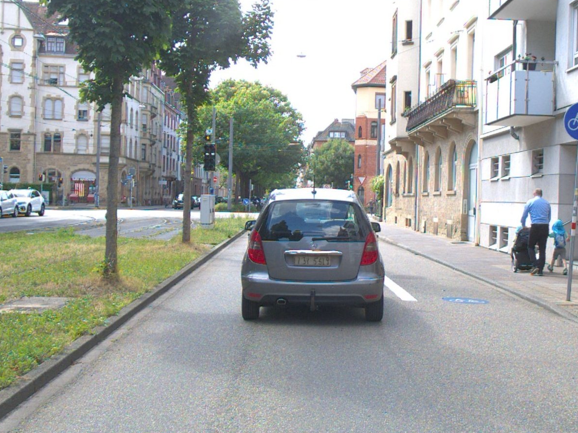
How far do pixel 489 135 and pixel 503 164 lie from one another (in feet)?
5.45

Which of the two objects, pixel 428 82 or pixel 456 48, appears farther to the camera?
pixel 428 82

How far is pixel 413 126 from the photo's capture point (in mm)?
36184

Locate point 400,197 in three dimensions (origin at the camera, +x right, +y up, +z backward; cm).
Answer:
(656, 107, -4621)

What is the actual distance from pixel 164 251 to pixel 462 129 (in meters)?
14.3

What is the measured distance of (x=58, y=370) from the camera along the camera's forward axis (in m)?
6.77

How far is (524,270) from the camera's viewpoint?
687 inches

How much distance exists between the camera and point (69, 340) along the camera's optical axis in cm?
753

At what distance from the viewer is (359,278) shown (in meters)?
9.08

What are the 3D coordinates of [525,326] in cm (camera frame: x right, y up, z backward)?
(296, -132, -979)

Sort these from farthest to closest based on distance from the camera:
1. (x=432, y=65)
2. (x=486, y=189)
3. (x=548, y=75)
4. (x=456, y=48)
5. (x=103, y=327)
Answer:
1. (x=432, y=65)
2. (x=456, y=48)
3. (x=486, y=189)
4. (x=548, y=75)
5. (x=103, y=327)

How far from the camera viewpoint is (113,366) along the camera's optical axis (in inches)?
279

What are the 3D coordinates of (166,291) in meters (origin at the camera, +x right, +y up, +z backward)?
(-1.94, -1.13, -12.62)

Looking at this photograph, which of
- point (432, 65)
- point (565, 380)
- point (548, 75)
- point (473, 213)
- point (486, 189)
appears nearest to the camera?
point (565, 380)

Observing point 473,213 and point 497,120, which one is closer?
point 497,120

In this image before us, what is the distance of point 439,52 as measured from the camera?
112 feet

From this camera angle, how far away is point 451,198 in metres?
31.2

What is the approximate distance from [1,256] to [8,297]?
7.83 meters

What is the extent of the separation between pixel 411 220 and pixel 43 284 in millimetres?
31540

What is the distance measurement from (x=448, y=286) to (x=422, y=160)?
24.8 m

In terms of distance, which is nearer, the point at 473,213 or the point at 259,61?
the point at 259,61

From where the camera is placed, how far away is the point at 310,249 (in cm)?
909

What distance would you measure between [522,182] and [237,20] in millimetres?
8940
